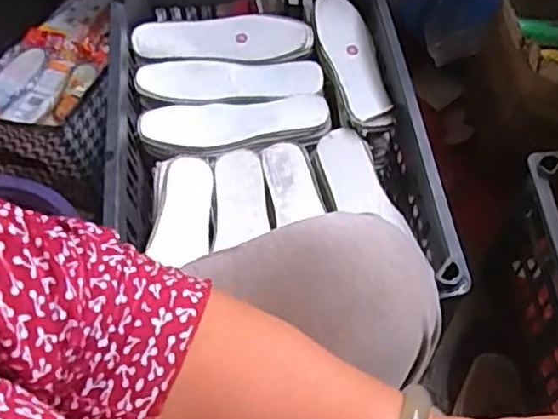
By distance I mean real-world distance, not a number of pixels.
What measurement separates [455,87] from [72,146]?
2.032 ft

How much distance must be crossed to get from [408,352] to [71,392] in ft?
0.618

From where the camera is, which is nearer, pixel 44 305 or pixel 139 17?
pixel 44 305

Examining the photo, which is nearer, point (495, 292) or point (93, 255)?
point (93, 255)

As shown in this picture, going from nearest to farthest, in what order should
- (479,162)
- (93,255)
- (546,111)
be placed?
(93,255) < (546,111) < (479,162)

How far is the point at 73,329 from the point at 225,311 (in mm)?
76

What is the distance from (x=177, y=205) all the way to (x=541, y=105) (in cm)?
47.6

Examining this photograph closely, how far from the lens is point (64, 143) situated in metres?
0.832

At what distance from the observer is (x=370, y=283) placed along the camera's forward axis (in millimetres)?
350

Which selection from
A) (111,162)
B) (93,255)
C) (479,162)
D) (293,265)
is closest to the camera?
(93,255)

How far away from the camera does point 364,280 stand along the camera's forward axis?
35.0cm

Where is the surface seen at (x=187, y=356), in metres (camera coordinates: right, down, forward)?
(-0.044, 0.072, 0.305)

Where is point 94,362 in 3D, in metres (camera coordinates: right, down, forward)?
(-0.088, 0.074, 0.304)

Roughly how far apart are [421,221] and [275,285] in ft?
1.149

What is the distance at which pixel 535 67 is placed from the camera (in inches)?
28.51

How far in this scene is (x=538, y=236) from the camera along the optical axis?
0.687 metres

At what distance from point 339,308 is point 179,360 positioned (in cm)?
9.5

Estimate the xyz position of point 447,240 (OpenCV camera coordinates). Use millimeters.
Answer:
(166, 31, 585)

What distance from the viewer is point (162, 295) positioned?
32.1 centimetres

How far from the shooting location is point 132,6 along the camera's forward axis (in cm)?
80.0

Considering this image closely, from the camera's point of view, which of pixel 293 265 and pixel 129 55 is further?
pixel 129 55

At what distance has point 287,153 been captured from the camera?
0.739 m

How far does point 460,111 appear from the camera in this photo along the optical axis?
39.49 inches
